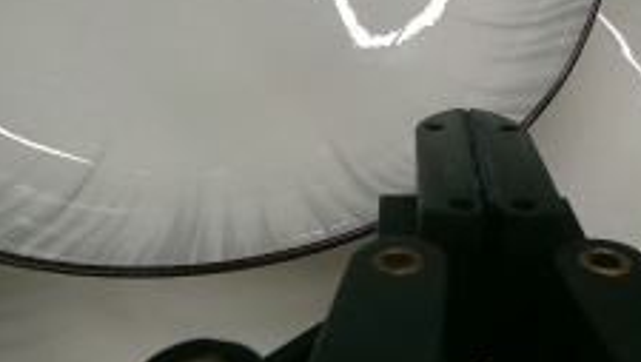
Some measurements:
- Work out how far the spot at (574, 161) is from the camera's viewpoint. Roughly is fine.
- Depth: 0.15 m.
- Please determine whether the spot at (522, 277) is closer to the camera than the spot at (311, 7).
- Yep.
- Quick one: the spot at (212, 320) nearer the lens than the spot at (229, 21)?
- Yep.
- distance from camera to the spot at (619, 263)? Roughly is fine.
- Looks like 0.07 m.
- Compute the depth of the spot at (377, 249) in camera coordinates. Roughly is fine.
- 0.07 m, roughly.
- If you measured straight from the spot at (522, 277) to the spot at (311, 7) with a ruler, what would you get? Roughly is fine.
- approx 0.14 m
